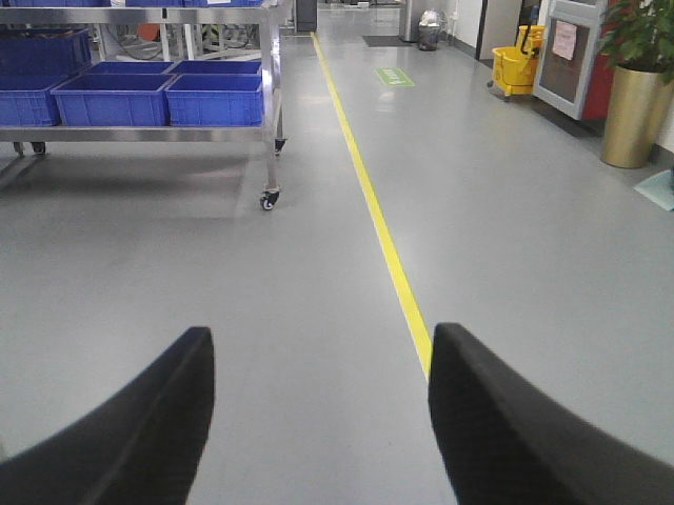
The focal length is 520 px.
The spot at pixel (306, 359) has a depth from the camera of 1.55 m.
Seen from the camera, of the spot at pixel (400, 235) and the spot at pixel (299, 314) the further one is the spot at pixel (400, 235).
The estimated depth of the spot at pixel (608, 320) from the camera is 1.73 m.
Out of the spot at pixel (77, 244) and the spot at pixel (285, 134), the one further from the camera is the spot at pixel (285, 134).
